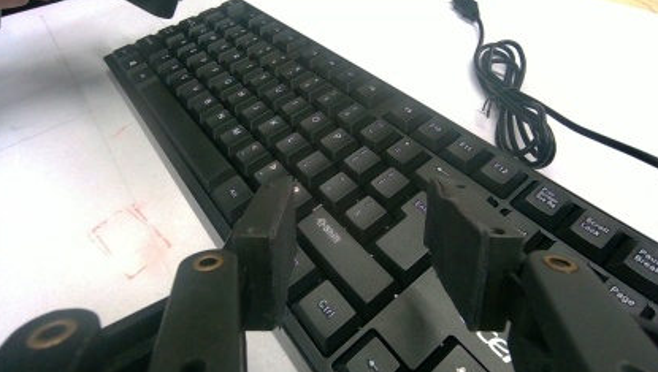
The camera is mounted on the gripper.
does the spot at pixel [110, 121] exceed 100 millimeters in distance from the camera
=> yep
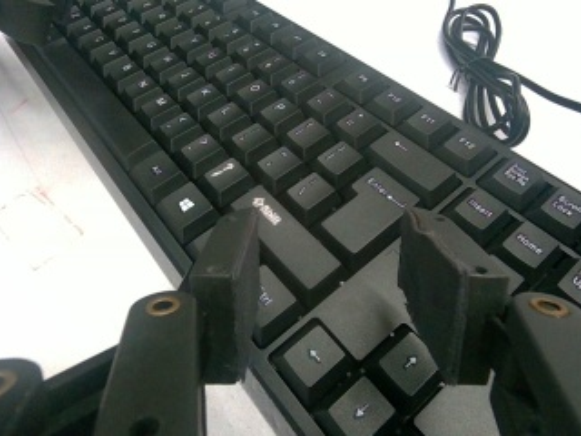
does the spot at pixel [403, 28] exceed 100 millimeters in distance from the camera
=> yep
